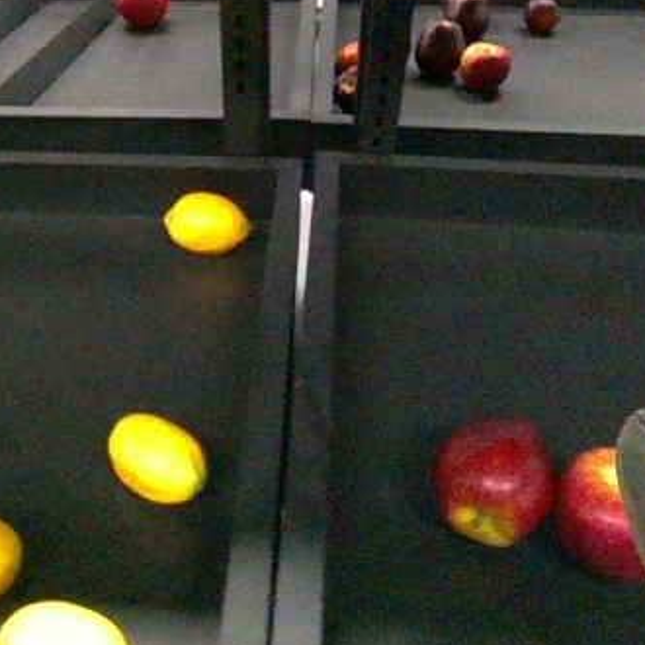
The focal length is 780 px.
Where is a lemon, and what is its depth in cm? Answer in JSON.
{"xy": [155, 454], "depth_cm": 55.0}
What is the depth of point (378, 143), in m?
0.872
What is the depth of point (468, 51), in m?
1.160
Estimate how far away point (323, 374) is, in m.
0.572
